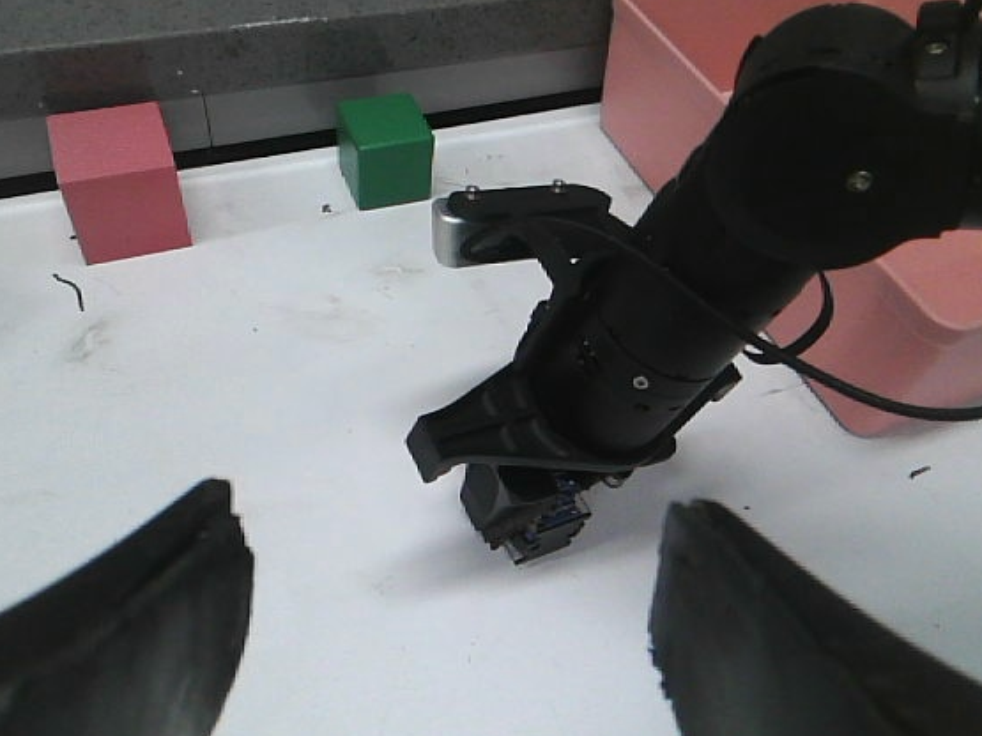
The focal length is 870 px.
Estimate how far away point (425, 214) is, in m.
0.55
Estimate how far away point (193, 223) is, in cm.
52.3
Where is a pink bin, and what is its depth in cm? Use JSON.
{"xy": [936, 319], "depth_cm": 38.7}
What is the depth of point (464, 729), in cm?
35.4
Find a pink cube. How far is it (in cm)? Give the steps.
Position in the image: (114, 165)
Edge pixels: (103, 110), (133, 255)
Size in the image = sqrt((133 - 103)**2 + (255 - 110)**2) = 148 px
Real size ~ 8.1 cm
Depth = focal length * real size / size in the image = 870 * 8.1 / 148 = 47.6 cm
